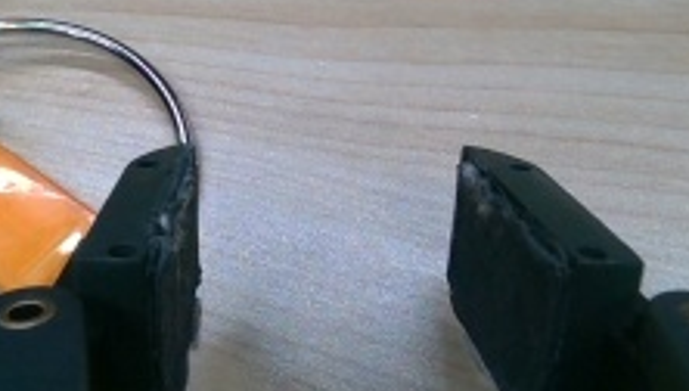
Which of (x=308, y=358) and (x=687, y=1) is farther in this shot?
(x=687, y=1)

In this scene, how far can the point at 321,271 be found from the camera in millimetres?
121

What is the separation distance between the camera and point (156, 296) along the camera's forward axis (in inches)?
2.82

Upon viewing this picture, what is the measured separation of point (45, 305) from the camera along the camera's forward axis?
0.067 meters

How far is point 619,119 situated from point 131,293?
0.104 m

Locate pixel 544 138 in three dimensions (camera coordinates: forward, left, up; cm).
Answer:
(13.5, -3.8, 1.1)

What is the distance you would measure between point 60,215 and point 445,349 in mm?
73

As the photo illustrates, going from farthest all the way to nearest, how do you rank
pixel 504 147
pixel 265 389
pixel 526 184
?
pixel 504 147 → pixel 265 389 → pixel 526 184

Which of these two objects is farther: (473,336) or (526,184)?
(473,336)

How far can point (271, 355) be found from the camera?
113 mm

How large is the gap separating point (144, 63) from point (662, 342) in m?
0.112

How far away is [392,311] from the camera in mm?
117

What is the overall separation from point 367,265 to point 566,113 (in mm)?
51

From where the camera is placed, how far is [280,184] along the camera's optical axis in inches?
5.13

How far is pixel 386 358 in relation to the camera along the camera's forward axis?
0.370ft

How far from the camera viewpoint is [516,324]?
0.083 meters

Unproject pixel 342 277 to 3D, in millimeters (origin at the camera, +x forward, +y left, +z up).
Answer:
(120, 1, -14)
